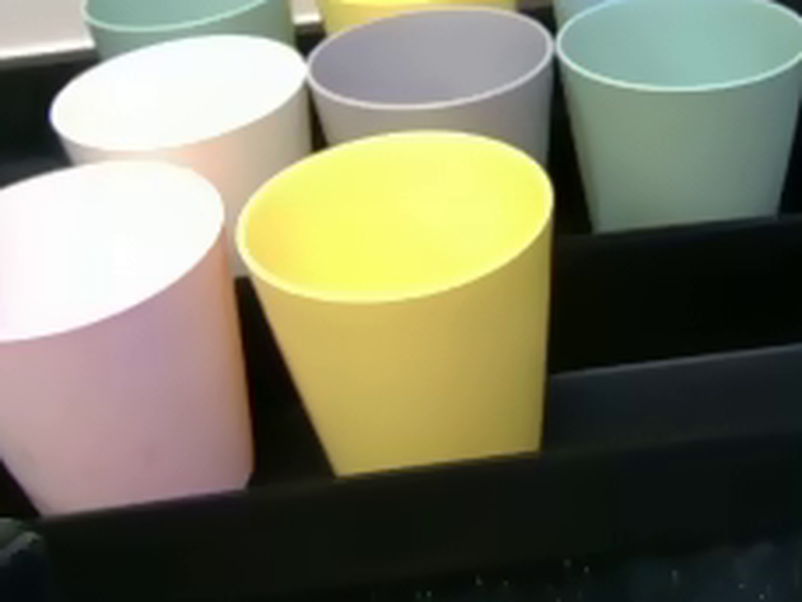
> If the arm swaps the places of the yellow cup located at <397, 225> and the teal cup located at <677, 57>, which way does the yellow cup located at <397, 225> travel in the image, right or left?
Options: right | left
right
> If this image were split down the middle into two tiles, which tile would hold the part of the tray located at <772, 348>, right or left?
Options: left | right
right
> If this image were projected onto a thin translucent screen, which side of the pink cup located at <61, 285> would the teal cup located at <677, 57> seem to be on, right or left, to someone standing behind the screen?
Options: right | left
left
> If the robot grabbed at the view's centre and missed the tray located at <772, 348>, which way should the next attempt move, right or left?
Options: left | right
right
